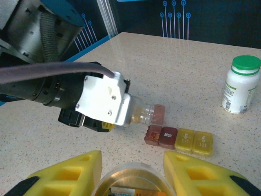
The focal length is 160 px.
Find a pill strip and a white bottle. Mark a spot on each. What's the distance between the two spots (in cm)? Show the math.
Pill strip: pixel (180, 139), depth ≈ 27.9 cm
White bottle: pixel (240, 85), depth ≈ 26.9 cm
Gap in the image plane ≈ 13.7 cm
Depth gap = 27.9 − 26.9 = 1.0 cm
Straight-line distance = √(gap in the image plane² + depth gap²) = √(13.7² + 1.0²) = 13.7 cm
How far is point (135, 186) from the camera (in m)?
0.07
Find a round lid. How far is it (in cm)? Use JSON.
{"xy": [122, 180], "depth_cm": 7.2}
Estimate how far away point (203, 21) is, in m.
0.52
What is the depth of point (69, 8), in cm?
17.1
